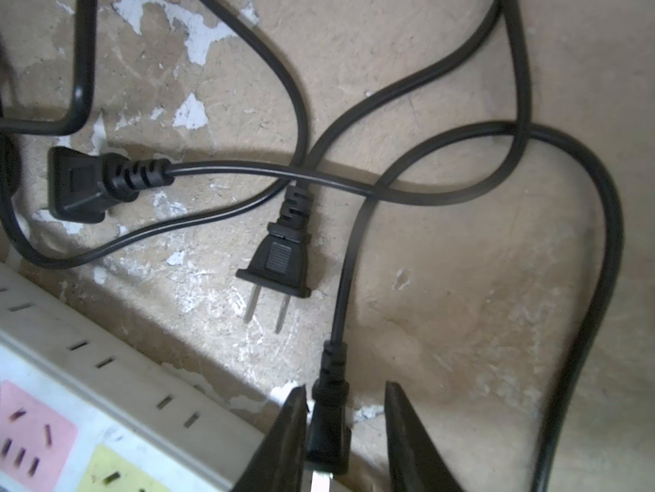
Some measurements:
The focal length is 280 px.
Operator: From this vantage point, how far off is pixel [99, 281]? Use cm. Number only.
Robot: 13.5
Operator: Depth reading at pixel [78, 196]? Use cm. Number only.
Robot: 11.2
Operator: How far into the scene is pixel [405, 190], counting from the camera? Use cm. Number only.
Robot: 11.1
Operator: How far is pixel [406, 185] from where the picture was taken? Use cm. Number only.
Robot: 11.1
Operator: Determine the distance from pixel [229, 361] to pixel [405, 190]. Use cm. Number only.
Robot: 10.5
